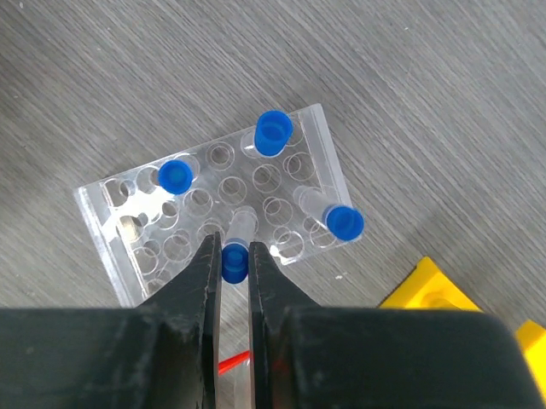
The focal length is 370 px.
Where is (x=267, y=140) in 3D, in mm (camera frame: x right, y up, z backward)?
(-2, 22, -128)

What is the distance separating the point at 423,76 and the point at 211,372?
209 millimetres

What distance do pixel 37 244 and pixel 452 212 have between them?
25.8cm

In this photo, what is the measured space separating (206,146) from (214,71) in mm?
44

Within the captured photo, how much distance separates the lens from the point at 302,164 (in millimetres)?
220

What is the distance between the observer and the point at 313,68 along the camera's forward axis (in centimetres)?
21.9

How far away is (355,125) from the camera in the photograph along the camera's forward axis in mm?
227

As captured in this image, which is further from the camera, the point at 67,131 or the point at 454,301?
the point at 454,301

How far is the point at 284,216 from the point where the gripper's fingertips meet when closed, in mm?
73

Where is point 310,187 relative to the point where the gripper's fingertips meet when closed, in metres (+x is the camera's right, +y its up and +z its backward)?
(0.037, 0.028, -0.071)

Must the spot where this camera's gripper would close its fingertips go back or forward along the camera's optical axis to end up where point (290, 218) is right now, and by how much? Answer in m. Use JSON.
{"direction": "forward", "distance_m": 0.069}

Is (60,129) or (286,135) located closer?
(286,135)

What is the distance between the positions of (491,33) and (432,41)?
37 mm

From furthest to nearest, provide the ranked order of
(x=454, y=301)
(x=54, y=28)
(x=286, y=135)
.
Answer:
1. (x=454, y=301)
2. (x=54, y=28)
3. (x=286, y=135)

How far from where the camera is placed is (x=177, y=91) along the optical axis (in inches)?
8.28

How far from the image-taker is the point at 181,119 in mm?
213

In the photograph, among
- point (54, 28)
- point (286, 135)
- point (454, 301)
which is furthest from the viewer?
point (454, 301)

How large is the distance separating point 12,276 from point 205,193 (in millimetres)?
130

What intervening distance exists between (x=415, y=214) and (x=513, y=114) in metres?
0.085

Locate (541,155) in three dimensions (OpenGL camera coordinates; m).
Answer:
(0.168, 0.031, -0.245)

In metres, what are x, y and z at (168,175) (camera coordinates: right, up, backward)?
(-0.038, 0.010, -0.131)

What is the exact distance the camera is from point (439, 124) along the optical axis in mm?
233

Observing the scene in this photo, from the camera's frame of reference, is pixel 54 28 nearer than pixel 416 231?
Yes

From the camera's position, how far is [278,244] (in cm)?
22.0

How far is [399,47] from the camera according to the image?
0.223 metres

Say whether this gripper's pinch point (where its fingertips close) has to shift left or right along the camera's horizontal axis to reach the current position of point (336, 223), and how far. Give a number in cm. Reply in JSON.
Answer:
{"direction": "right", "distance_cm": 3.9}

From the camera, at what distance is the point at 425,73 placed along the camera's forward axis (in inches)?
8.96
